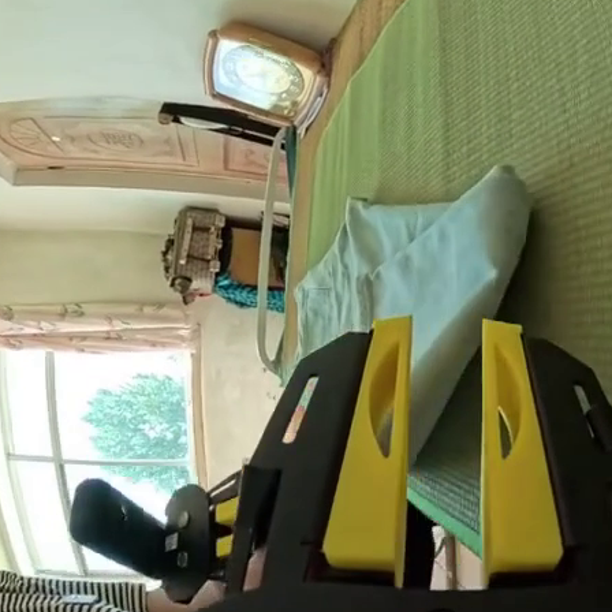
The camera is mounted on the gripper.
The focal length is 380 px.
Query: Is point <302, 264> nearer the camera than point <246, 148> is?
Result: Yes.
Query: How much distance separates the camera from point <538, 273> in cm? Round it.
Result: Roughly 21 cm.
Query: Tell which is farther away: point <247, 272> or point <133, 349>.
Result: Point <133, 349>.
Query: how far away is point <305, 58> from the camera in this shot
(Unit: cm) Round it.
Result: Roughly 96 cm.
